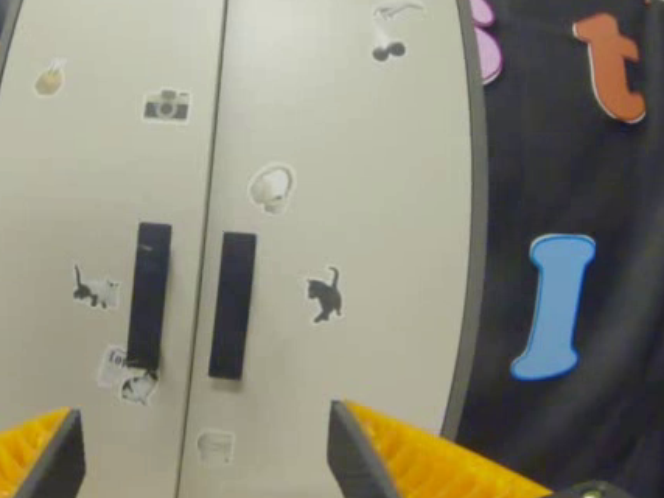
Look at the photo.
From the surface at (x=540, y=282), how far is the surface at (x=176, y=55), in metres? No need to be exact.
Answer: 0.76 metres
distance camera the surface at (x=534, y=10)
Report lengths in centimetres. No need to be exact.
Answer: It's 90 centimetres away.
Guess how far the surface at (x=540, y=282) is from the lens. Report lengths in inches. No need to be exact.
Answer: Maybe 35 inches.
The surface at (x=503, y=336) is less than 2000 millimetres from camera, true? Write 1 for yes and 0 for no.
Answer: 1
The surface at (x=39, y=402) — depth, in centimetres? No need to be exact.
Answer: Maybe 43 centimetres.
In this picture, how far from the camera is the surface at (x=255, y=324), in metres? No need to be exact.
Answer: Close to 0.46 metres.
